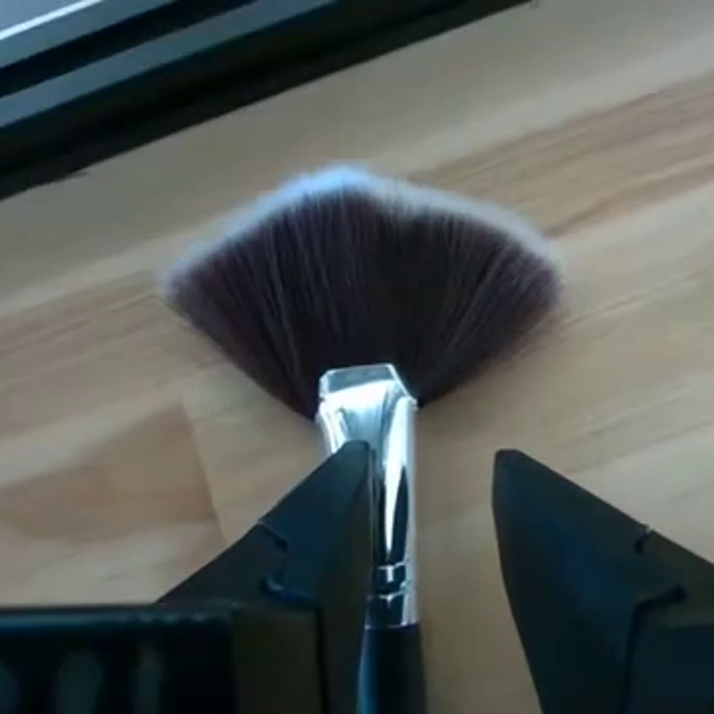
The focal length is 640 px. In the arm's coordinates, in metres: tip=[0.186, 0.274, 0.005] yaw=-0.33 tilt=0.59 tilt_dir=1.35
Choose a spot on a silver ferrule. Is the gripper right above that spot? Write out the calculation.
Silver ferrule: pixel (377, 425)
Where the gripper would land: (437, 474)
Offset right in the picture ≈ -0.010 m
Offset up in the picture ≈ 0.007 m
Picture right, in the arm's axes = (cos(yaw), sin(yaw)) = (cos(-0.33), sin(-0.33)) = (0.946, -0.324)
Picture up, in the arm's axes = (-sin(yaw), cos(yaw)) = (0.324, 0.946)
Move = offset right × picture right + offset up × picture up = -0.010 × (0.946, -0.324) + 0.007 × (0.324, 0.946) = (-0.007, 0.010) m
Target = tip + move = (0.186, 0.274) + (-0.007, 0.010) = (0.179, 0.284) m
Distance to move = √((-0.007)² + 0.010²) = 0.012 m
Lined up (within 0.02 m)? 0.012 < 0.02, so yes
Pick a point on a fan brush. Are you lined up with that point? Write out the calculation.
Fan brush: pixel (369, 298)
Where the gripper would land: (437, 474)
Offset right in the picture ≈ -0.011 m
Offset up in the picture ≈ 0.029 m
Picture right, in the arm's axes = (cos(yaw), sin(yaw)) = (cos(-0.33), sin(-0.33)) = (0.946, -0.324)
Picture up, in the arm's axes = (-sin(yaw), cos(yaw)) = (0.324, 0.946)
Move = offset right × picture right + offset up × picture up = -0.011 × (0.946, -0.324) + 0.029 × (0.324, 0.946) = (-0.001, 0.031) m
Target = tip + move = (0.186, 0.274) + (-0.001, 0.031) = (0.185, 0.305) m
Distance to move = √((-0.001)² + 0.031²) = 0.031 m
Lined up (within 0.02 m)? 0.031 ≥ 0.02, so no
